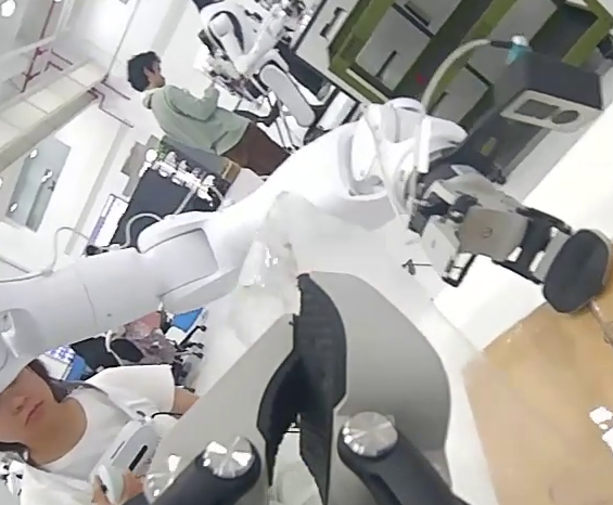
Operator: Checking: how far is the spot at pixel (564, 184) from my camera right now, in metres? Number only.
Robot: 0.660
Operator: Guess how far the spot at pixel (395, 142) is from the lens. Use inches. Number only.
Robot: 19.0
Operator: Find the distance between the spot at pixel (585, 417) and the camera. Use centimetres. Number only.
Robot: 29.8
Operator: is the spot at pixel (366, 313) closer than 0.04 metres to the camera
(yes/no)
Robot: no
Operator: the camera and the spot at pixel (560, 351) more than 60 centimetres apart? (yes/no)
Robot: no
